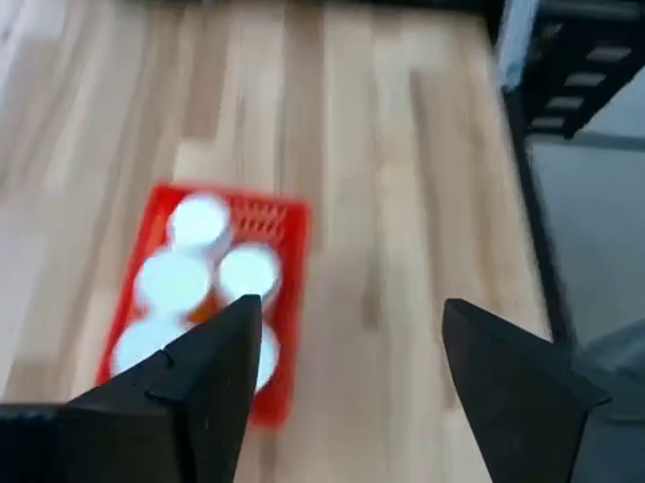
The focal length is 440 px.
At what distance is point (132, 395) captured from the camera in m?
0.06

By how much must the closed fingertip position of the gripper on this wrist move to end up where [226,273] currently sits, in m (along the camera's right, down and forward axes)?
(-0.068, -0.001, 0.158)

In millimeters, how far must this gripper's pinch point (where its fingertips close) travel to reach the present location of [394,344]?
237

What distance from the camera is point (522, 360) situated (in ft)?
0.24

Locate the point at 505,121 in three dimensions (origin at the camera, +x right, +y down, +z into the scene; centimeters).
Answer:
(18.7, -12.2, 44.3)

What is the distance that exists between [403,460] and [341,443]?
4.5cm

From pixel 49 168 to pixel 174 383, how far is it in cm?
37.5

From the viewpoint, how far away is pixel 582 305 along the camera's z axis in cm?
133.1

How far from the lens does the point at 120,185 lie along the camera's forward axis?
1.195 ft

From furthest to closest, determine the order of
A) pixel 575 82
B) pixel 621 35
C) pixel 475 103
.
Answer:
1. pixel 575 82
2. pixel 621 35
3. pixel 475 103

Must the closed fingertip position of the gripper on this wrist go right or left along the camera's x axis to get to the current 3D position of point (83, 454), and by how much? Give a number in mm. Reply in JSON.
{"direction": "left", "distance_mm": 30}

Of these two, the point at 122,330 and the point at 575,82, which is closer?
the point at 122,330

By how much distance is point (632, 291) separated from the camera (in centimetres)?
137.0

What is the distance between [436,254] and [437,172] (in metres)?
0.08

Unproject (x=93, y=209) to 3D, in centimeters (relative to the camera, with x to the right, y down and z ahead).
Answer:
(-18.7, -2.6, 35.2)

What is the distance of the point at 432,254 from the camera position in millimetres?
370

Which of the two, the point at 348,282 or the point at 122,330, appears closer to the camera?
the point at 122,330

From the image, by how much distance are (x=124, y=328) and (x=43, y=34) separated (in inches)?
13.20

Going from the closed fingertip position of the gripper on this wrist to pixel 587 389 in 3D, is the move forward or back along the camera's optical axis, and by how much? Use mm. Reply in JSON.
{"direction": "back", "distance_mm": 46}

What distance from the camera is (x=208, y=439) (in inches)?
2.71

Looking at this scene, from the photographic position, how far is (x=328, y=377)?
12.54 inches

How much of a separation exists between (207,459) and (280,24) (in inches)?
18.82

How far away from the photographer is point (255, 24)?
18.12 inches

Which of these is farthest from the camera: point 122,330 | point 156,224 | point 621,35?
point 621,35

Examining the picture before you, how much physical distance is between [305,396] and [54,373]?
0.18m

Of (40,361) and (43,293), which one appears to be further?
(43,293)

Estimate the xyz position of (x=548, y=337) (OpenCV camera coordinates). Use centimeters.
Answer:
(18.3, 7.8, 35.1)
